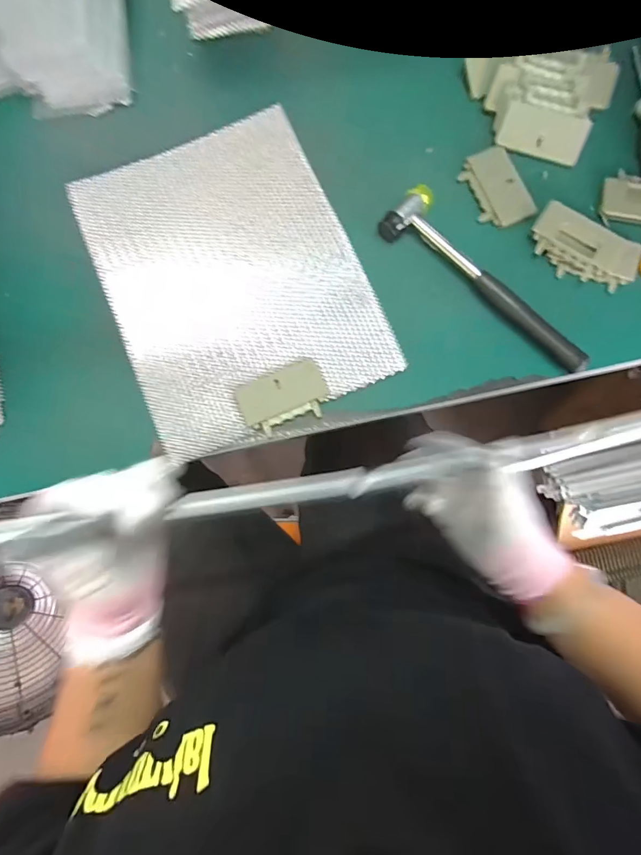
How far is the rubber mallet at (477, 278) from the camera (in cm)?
42.7
